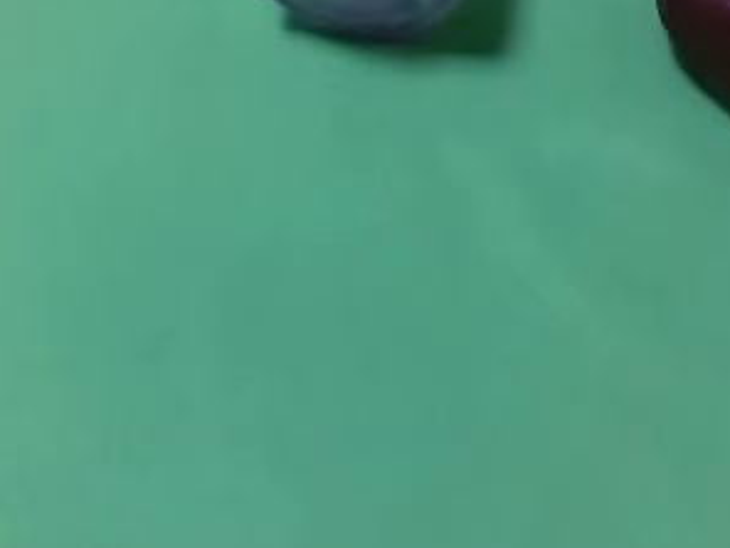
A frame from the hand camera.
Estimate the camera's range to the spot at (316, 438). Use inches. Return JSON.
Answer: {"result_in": 14.9}
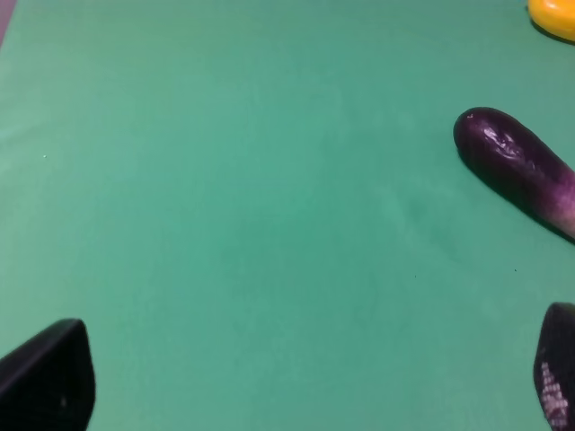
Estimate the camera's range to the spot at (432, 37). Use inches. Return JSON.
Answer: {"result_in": 20.0}
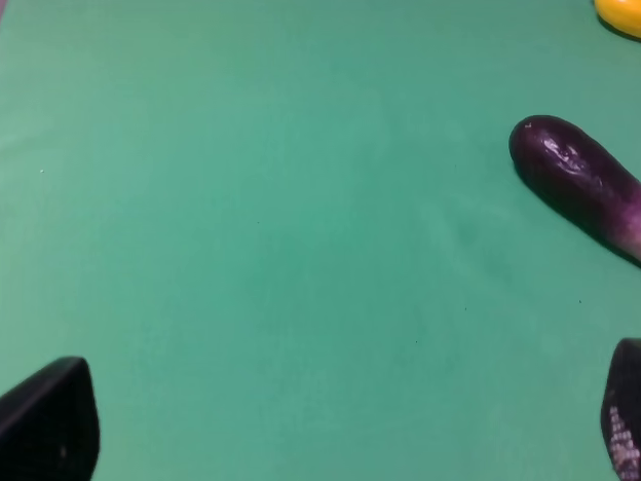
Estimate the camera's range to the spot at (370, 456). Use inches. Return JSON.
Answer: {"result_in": 13.2}
